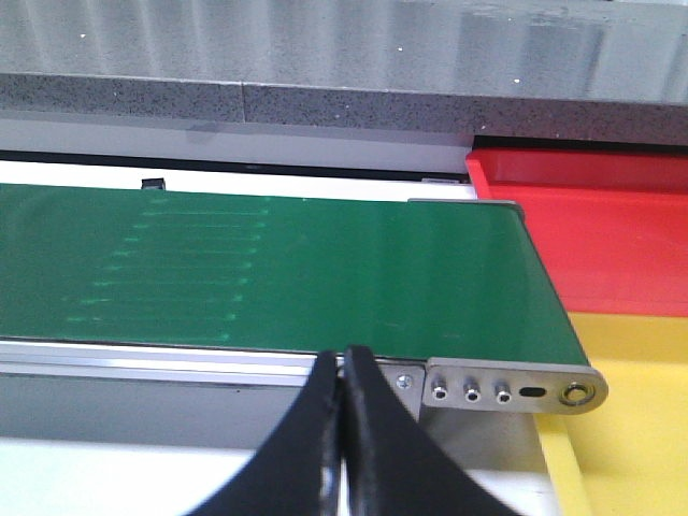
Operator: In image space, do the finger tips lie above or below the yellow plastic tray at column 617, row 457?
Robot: above
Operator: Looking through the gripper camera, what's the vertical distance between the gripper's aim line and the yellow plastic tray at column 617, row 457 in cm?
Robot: down 13.0
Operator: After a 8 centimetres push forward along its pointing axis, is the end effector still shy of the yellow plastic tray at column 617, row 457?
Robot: yes
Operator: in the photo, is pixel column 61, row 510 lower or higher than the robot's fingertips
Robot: lower
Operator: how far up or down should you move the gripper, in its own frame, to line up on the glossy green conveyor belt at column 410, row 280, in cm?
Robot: down 4.9
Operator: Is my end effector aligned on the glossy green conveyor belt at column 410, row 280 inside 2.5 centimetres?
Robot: no
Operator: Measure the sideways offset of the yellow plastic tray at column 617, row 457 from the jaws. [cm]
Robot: right 14.1
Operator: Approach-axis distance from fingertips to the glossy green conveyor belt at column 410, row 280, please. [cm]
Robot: 16.8
